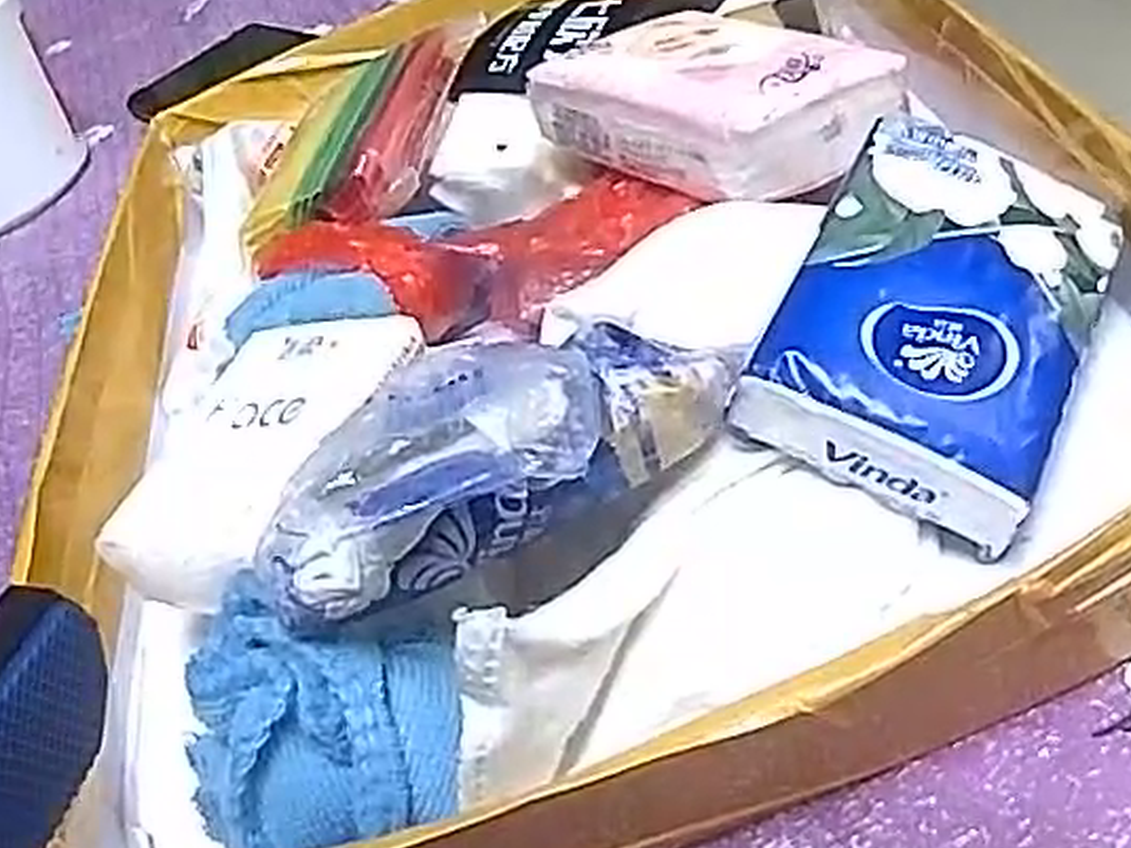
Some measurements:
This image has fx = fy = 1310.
<question>If the box drawn around the blue Vinda tissue pack @ (935, 322) is expanded until it covers the pink tissue pack @ (713, 102) too, which vertical edge of the box stays where it was, the left or right one?</question>
<answer>right</answer>
<question>If this image were split down the middle into two tiles, which tile would hold the blue Vinda tissue pack @ (935, 322), left or right?</question>
<answer>right</answer>
<question>If the photo is cropped starting at the upper edge, would the blue Vinda tissue pack @ (935, 322) be removed before the pink tissue pack @ (713, 102)?</question>
<answer>no</answer>
<question>Cropping slivers off the image's lower edge, which object is lost sooner, the pink tissue pack @ (713, 102) or the blue Vinda tissue pack @ (935, 322)?</question>
<answer>the blue Vinda tissue pack</answer>
